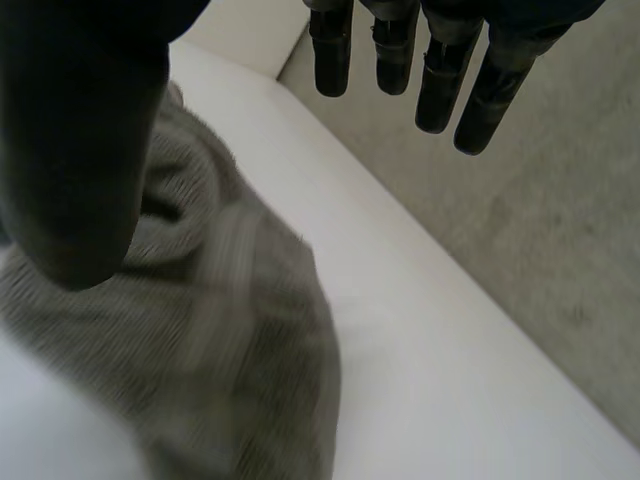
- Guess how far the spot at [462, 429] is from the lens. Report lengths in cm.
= 36.0
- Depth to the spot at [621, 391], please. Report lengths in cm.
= 51.3
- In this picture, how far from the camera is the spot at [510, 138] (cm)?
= 61.0
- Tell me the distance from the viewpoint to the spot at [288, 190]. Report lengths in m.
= 0.495
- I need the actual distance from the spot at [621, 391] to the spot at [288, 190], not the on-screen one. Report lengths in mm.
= 508
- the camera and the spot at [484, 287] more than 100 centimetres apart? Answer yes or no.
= no
